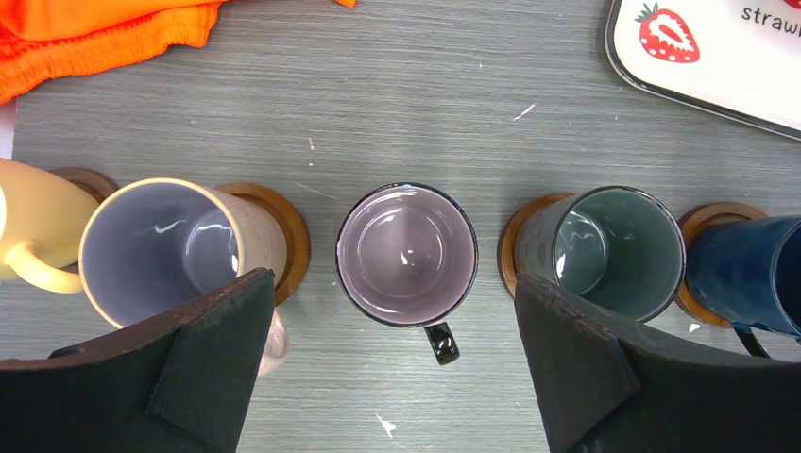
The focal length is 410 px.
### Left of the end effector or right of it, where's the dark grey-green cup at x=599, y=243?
right

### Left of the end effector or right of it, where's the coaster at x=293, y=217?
left

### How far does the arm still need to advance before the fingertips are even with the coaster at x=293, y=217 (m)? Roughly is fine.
about 0.14 m

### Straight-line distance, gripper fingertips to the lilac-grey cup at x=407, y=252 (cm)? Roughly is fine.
about 19 cm

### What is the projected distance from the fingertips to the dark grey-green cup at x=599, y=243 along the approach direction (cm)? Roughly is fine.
about 13 cm

